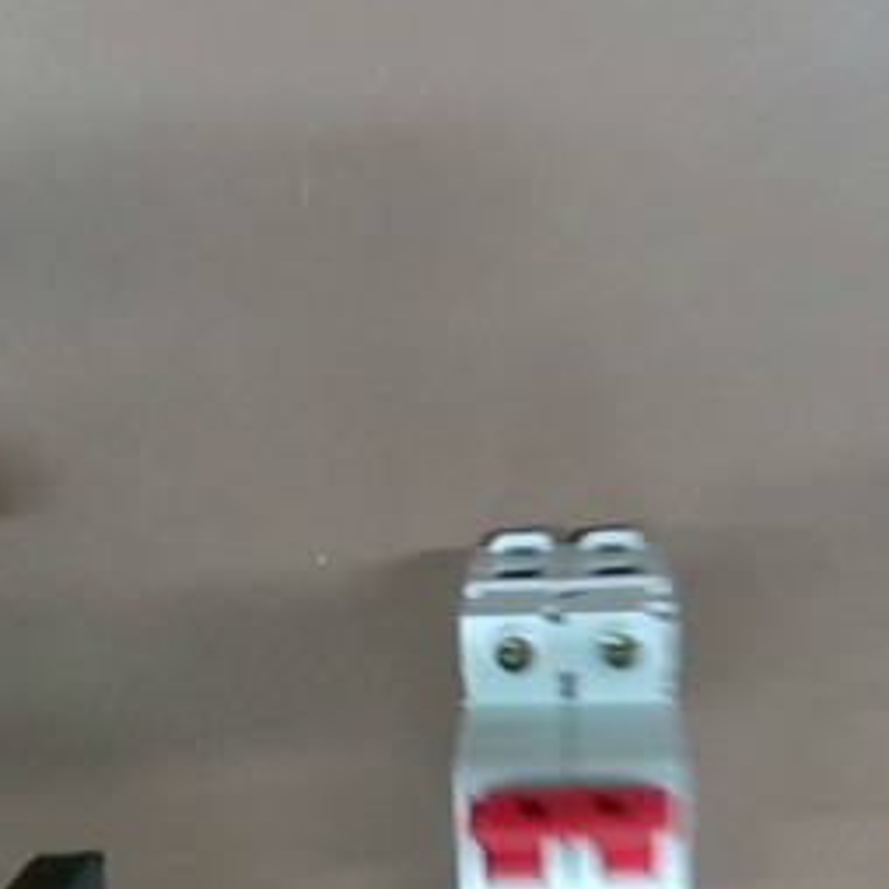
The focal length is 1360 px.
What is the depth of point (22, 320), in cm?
25.2
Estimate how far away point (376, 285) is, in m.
0.252
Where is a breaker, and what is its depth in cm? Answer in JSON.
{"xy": [575, 778], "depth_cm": 20.7}
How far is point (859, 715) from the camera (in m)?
0.274
